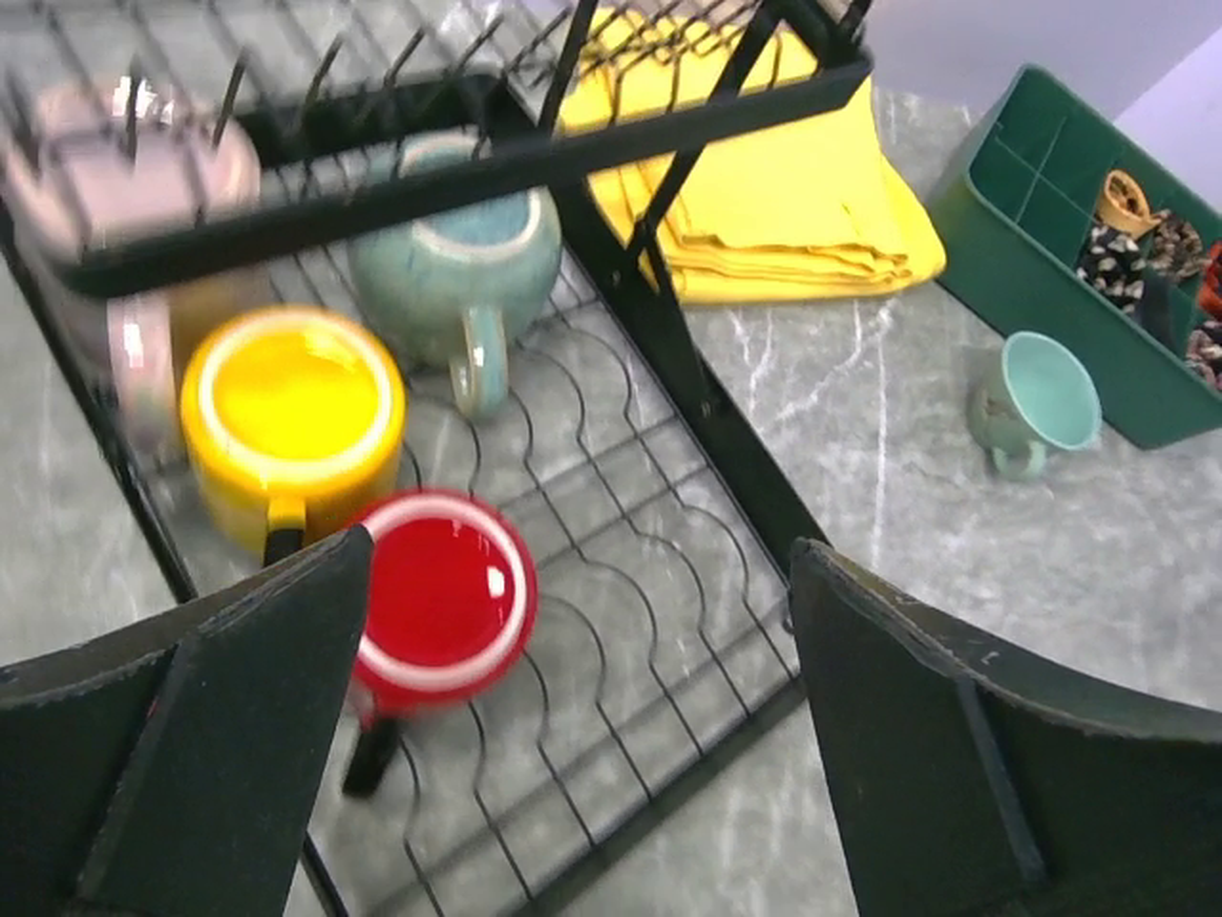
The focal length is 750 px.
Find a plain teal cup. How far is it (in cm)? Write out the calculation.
Position in the image: (1020, 415)
Endpoints: (977, 439), (1083, 368)
Size in pixels = sqrt((1083 - 977)**2 + (439 - 368)**2) = 128 px
True size ~ 9.5 cm
Distance = focal length * true size / size in pixels = 750 * 9.5 / 128 = 55.7 cm
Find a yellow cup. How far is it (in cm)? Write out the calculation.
Position in the image: (294, 402)
Endpoints: (193, 468), (398, 370)
Size in pixels = sqrt((398 - 193)**2 + (468 - 370)**2) = 227 px
True size ~ 8.6 cm
Distance = focal length * true size / size in pixels = 750 * 8.6 / 227 = 28.4 cm
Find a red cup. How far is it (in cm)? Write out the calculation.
Position in the image: (451, 581)
Endpoints: (441, 703), (450, 491)
Size in pixels = sqrt((450 - 441)**2 + (703 - 491)**2) = 212 px
True size ~ 7.9 cm
Distance = focal length * true size / size in pixels = 750 * 7.9 / 212 = 27.9 cm
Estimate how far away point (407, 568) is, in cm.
28.0
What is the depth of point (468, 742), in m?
0.365
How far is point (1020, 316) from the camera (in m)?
0.610
